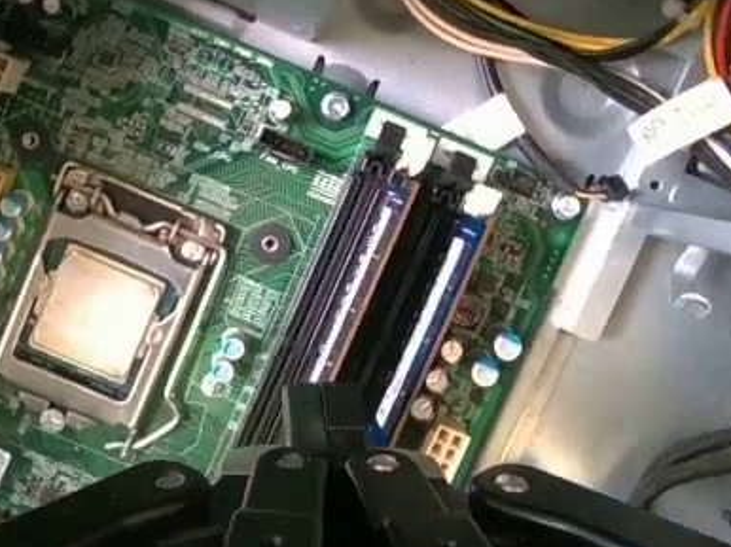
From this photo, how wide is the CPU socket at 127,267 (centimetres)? 5.0 centimetres
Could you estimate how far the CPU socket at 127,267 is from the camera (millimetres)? About 213 millimetres from the camera.
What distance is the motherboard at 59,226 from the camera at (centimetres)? 21.2 centimetres or so.
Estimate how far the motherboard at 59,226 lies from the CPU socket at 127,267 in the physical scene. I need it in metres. Roughly 0.023 metres in a straight line.
